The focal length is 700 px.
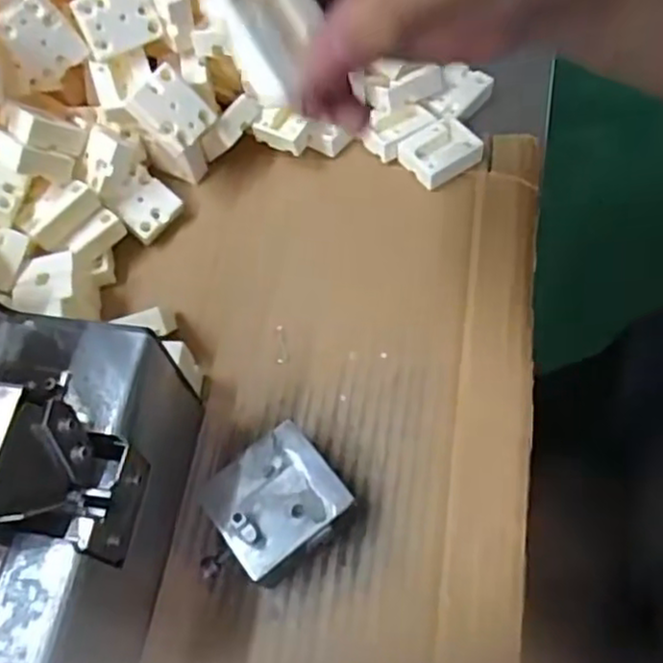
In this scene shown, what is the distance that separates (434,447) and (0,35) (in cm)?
27.3

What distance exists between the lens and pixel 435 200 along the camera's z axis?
0.364m

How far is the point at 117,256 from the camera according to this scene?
1.180 ft

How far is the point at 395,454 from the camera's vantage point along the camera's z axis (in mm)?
303

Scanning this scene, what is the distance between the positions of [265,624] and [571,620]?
0.571 ft

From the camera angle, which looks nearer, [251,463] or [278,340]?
[251,463]

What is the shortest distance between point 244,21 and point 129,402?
0.419 feet

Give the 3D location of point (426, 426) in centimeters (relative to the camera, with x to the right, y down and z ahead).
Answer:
(4.2, 4.2, 30.9)

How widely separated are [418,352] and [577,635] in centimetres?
17.0

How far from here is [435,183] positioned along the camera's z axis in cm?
35.8

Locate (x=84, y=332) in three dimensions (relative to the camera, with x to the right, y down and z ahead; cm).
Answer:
(-8.9, 0.1, 25.1)

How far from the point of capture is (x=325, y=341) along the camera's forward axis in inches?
13.03

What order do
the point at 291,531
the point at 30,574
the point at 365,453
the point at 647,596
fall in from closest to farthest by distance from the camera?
the point at 30,574
the point at 291,531
the point at 365,453
the point at 647,596

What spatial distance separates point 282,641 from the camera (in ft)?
0.895

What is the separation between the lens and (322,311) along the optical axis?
1.114 feet

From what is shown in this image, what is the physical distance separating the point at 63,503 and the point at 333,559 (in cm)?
11.4

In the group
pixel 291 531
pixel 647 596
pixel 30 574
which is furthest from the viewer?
pixel 647 596

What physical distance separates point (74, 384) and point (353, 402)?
0.123 meters

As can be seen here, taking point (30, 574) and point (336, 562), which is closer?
point (30, 574)

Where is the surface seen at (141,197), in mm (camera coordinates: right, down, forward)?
(-97, -69, 359)

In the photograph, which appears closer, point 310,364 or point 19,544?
point 19,544

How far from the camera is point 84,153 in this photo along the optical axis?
0.341m

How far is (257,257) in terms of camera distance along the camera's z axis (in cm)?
35.9
